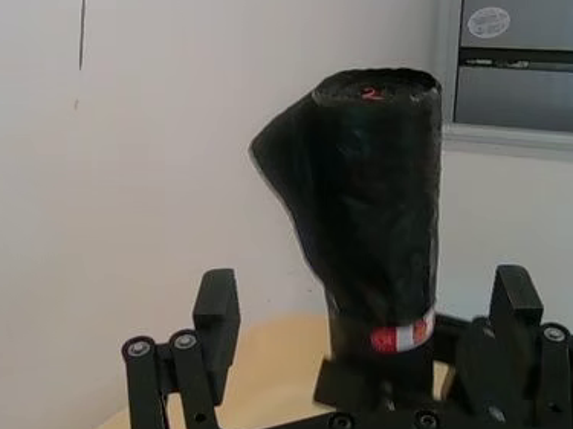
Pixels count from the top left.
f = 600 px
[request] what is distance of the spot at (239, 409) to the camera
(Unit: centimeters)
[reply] 52.9 centimeters
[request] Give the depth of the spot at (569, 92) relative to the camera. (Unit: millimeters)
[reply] 842 millimeters
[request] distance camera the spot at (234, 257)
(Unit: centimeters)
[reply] 57.5 centimeters
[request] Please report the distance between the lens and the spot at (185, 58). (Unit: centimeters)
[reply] 47.9 centimeters
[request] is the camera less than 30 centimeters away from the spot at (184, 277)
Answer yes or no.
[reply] No
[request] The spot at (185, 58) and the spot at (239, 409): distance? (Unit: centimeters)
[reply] 29.6 centimeters
